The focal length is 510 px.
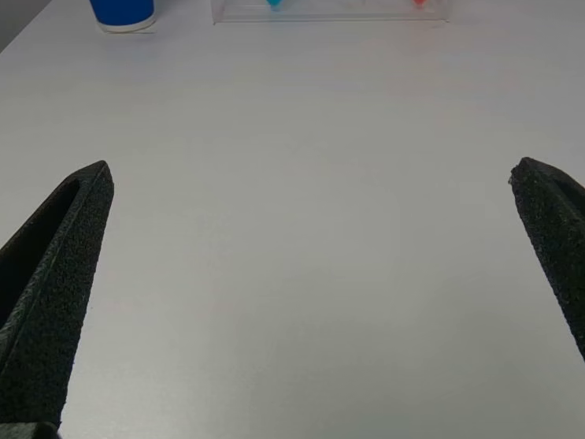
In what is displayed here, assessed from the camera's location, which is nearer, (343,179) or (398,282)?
(398,282)

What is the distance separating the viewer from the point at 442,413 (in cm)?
22.4

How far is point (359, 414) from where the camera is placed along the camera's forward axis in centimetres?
22.3

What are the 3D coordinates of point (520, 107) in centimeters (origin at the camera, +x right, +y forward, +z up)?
(17.8, 39.5, 8.7)

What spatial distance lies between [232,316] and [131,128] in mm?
190

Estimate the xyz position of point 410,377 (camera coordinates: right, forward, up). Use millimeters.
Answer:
(53, 235, -71)

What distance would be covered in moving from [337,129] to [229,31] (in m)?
0.198

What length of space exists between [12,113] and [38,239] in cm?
36.5

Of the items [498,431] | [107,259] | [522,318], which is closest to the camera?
[498,431]

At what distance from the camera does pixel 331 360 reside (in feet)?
0.791

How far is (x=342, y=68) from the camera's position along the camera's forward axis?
43.9 cm

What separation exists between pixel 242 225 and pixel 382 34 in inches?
11.24

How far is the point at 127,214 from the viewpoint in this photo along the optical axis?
312 millimetres

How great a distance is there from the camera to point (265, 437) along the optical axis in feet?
0.711

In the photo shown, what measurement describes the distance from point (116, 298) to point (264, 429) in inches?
4.14

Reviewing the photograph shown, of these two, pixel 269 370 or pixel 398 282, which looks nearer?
pixel 269 370

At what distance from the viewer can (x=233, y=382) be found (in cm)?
23.4

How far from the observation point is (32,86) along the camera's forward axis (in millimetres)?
424

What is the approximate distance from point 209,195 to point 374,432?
0.566 feet

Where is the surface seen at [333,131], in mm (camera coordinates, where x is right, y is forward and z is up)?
(30, 372, 65)

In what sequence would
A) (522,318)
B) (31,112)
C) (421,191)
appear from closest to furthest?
1. (522,318)
2. (421,191)
3. (31,112)

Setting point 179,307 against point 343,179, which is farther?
point 343,179

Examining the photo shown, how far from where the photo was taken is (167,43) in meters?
0.477
